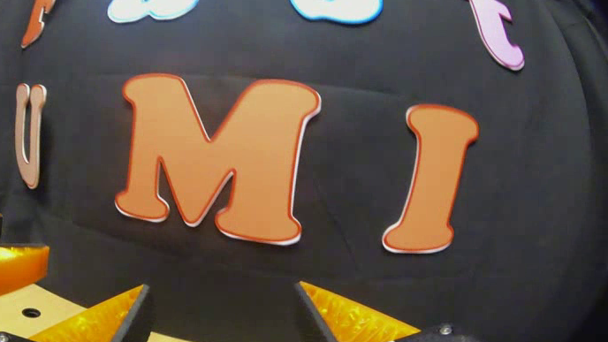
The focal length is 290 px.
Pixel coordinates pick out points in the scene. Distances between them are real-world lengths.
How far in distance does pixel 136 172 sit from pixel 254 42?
13.73 inches

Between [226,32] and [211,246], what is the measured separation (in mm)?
449

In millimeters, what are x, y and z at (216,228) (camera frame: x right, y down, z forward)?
(-148, 116, 474)

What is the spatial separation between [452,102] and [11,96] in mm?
1065

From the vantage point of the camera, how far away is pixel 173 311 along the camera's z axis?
1.632 ft

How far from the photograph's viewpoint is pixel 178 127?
1.477 feet

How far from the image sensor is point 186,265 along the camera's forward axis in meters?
0.483

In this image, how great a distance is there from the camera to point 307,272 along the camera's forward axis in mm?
492

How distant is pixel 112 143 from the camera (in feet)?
1.499

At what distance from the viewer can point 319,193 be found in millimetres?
474

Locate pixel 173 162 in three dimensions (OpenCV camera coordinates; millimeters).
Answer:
(-224, -17, 456)

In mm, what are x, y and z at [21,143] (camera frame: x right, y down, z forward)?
(-684, -77, 444)

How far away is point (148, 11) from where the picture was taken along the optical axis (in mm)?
450

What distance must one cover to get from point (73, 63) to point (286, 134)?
526 mm

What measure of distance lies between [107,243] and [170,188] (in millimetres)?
218

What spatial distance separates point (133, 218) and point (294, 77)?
16.62 inches

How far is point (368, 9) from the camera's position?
1.531 ft

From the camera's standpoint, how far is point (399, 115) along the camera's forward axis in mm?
467
